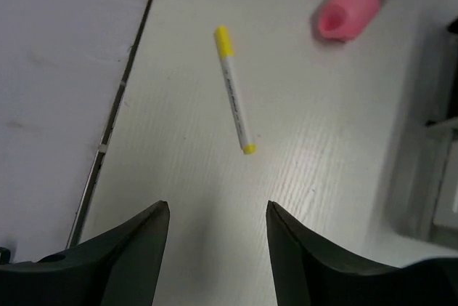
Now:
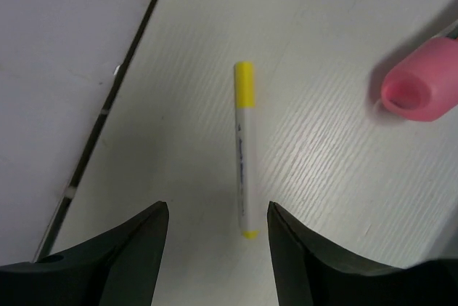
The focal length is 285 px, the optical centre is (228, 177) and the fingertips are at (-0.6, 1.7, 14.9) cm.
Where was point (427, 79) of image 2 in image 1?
[344, 4]
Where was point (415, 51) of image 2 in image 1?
out of view
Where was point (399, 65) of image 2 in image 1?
[324, 2]
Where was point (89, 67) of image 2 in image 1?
[109, 51]
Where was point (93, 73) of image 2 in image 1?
[112, 54]
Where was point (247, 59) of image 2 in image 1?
[220, 26]
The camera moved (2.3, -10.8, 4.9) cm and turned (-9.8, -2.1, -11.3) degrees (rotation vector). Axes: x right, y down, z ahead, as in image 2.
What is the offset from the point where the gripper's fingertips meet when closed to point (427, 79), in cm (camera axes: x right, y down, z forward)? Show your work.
Match in image 1: (344, 4)
Lens distortion: small
With the camera's turn undone = (344, 4) rotated by (9.8, 2.1, 11.3) degrees = (414, -42)
Disparity in y = -42 − 79 = -121 px
Pixels from centre = -42 − 177 = -219 px
Depth = (focal length × move down − pixels from centre × move ahead) / disparity = (285 × (-10.8) − (-219) × 4.9) / (-121) = (-3078 − (-1073.1)) / (-121) = -2004.9 / (-121) = 16.6 cm
Right of the camera ≈ 11.8 cm
Down from the camera ≈ -5.8 cm
From the fingertips = (right, down, depth) − fingertips = (11.8, -5.8, 16.6) − (-0.6, 1.7, 14.9) = (12.4, -7.5, 1.7) cm
Between the fingers? no
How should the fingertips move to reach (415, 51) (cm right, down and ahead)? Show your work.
Match in image 1: out of view, so can't triangulate
Depth ≈ 16.6 cm
Right of the camera = (x − centre x) × depth / focal length = (415 − 228) × 16.6 / 285 = 10.9 cm
Down from the camera = (y − centre y) × depth / focal length = (51 − 177) × 16.6 / 285 = -7.3 cm
From the fingertips = (right, down, depth) − fingertips = (10.9, -7.3, 16.6) − (-0.6, 1.7, 14.9) = (11.5, -9.0, 1.7) cm
Between the fingers? no
